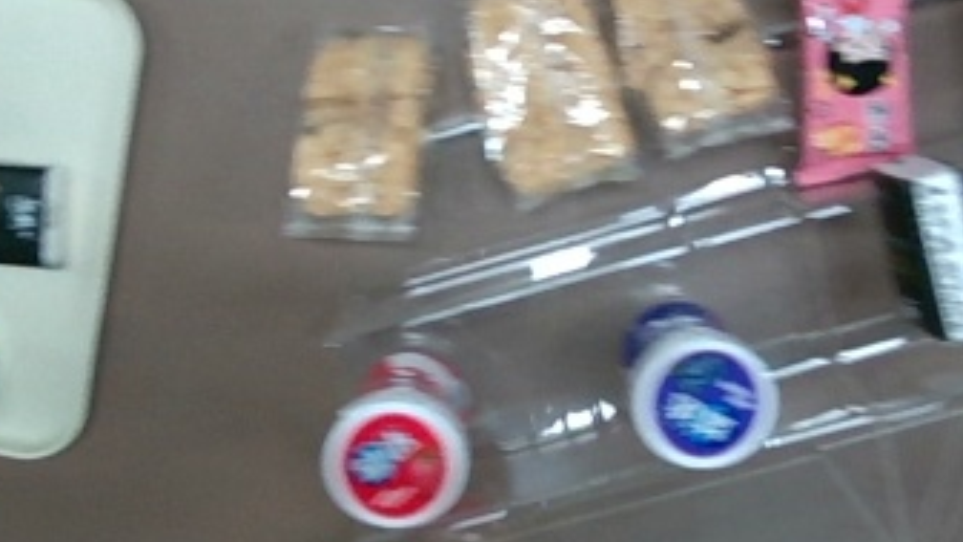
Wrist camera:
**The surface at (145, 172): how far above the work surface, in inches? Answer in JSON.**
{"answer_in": 0.0}

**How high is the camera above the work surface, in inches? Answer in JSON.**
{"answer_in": 23.6}

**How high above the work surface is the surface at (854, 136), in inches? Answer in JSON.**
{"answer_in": 2.5}

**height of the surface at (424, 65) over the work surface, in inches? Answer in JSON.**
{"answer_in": 1.0}

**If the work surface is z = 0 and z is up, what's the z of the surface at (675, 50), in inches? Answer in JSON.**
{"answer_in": 1.6}

